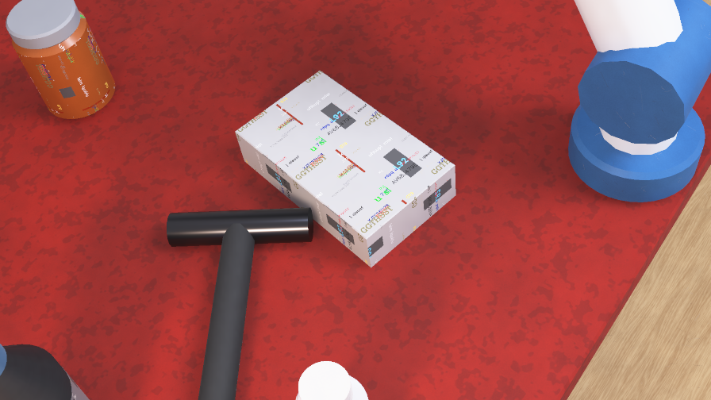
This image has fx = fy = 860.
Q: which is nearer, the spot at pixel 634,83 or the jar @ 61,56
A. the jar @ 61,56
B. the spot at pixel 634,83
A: B. the spot at pixel 634,83
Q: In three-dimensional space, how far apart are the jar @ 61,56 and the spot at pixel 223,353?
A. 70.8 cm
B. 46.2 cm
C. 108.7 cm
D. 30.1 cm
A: D. 30.1 cm
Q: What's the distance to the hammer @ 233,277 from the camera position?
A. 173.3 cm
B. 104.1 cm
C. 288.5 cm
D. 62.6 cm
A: D. 62.6 cm
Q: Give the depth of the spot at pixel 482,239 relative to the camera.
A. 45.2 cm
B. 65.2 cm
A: B. 65.2 cm
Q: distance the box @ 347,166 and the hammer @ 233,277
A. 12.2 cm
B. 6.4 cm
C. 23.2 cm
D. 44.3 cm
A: A. 12.2 cm
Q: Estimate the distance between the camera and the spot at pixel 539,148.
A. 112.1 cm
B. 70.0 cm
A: B. 70.0 cm
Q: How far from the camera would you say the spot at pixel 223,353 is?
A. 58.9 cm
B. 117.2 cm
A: A. 58.9 cm
